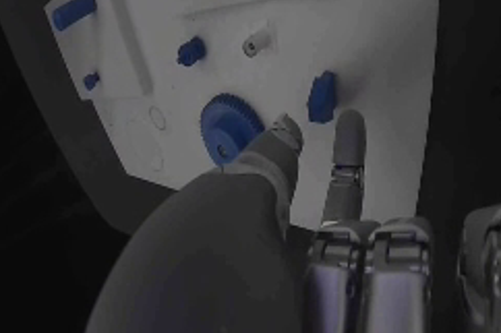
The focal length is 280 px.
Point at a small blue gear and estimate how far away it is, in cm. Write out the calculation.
Location: (230, 125)
Edges: (206, 146), (247, 105)
Size in the image = sqrt((247 - 206)^2 + (146 - 105)^2) = 58 px
Real size: about 4.5 cm
Distance = focal length * real size / size in the image = 280 * 4.5 / 58 = 21.7 cm
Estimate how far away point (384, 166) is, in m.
0.180
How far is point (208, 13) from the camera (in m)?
0.170
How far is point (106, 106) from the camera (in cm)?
29.6
